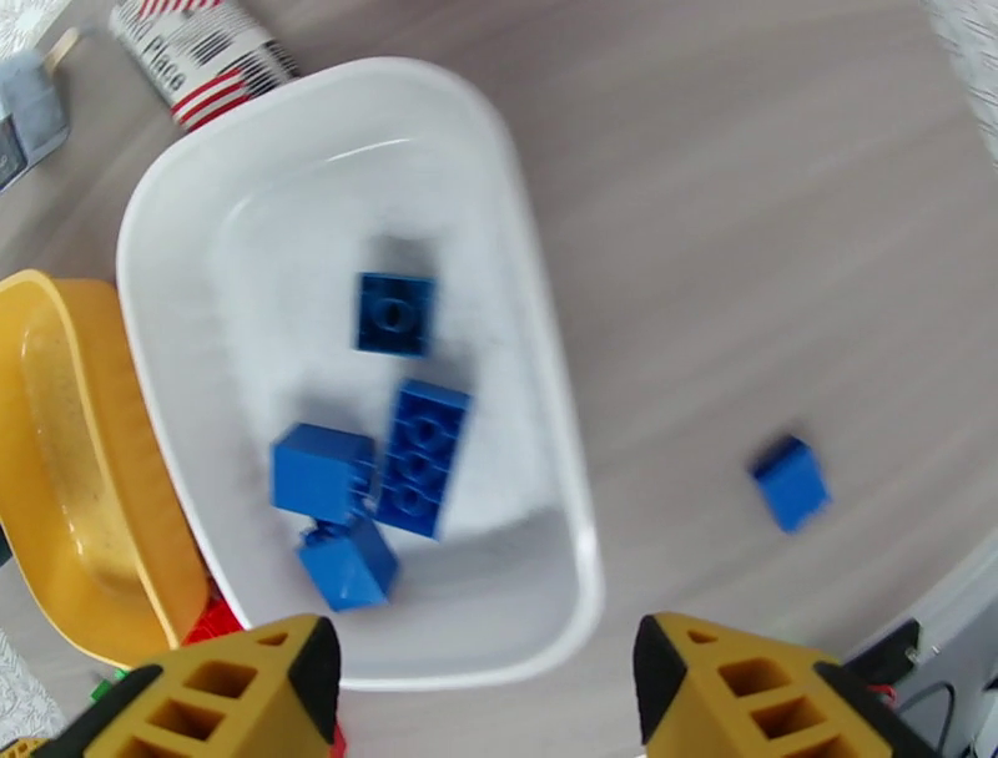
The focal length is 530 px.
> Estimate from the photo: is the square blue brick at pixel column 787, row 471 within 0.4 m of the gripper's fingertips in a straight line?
Yep.
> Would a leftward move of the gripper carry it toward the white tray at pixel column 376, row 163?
Yep.
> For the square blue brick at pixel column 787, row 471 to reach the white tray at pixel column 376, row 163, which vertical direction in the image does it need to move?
Up.
